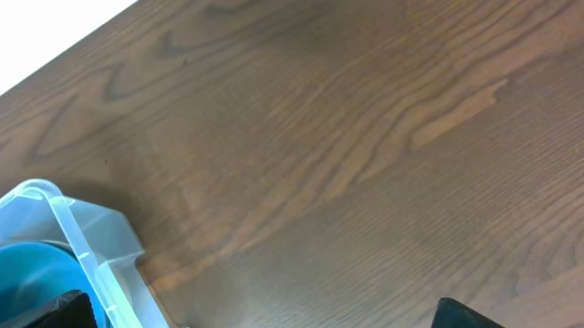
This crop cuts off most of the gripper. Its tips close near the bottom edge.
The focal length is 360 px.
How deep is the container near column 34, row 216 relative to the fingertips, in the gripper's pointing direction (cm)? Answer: around 23.7 centimetres
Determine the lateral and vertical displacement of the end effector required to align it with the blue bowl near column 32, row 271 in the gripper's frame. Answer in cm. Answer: left by 25.2 centimetres / down by 16.8 centimetres
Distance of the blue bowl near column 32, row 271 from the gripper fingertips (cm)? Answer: around 38.9 centimetres
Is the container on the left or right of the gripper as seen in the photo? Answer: left
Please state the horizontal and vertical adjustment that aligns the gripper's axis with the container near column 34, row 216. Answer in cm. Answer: left by 22.5 centimetres / down by 9.4 centimetres
